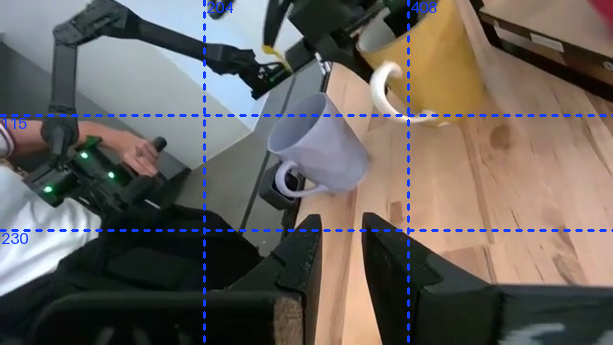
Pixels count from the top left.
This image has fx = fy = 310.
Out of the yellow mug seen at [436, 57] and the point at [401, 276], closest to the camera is the point at [401, 276].
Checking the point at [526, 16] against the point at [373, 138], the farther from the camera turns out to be the point at [373, 138].
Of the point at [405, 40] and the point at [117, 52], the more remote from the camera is the point at [117, 52].
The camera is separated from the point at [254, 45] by 3132 millimetres.
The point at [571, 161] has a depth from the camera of 227 millimetres.
